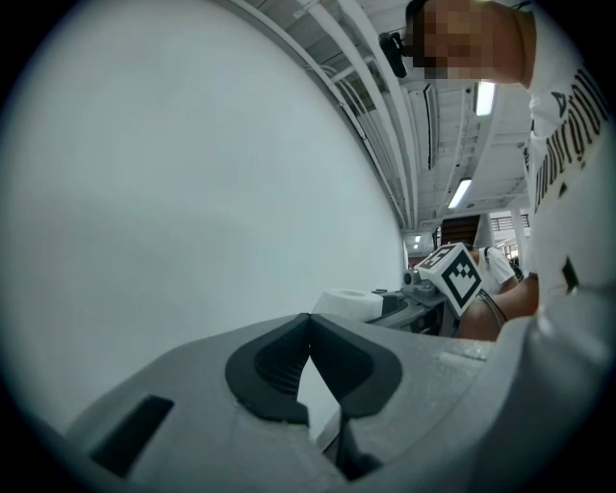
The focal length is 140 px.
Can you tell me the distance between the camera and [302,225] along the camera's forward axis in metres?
0.473

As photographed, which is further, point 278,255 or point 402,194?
point 402,194

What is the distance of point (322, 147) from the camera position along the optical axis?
63.6 centimetres

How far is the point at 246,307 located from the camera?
0.297 meters

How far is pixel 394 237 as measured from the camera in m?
2.311

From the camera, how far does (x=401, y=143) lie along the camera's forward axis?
1169mm

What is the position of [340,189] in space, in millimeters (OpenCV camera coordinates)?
(176, -297, 739)

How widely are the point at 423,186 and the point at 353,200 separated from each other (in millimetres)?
2403

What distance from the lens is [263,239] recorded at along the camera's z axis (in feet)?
1.149

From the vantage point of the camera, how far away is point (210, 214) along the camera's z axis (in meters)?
0.251

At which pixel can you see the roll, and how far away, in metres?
(348, 303), 0.154 metres

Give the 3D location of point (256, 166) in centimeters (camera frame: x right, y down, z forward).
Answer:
(-13.3, -20.7, 34.4)

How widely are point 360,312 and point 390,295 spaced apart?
95 mm

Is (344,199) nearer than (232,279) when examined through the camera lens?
No

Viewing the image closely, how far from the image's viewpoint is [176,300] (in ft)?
0.620

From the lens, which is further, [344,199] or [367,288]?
[367,288]

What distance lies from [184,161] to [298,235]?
13.80 inches

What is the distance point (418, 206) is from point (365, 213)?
9.542ft
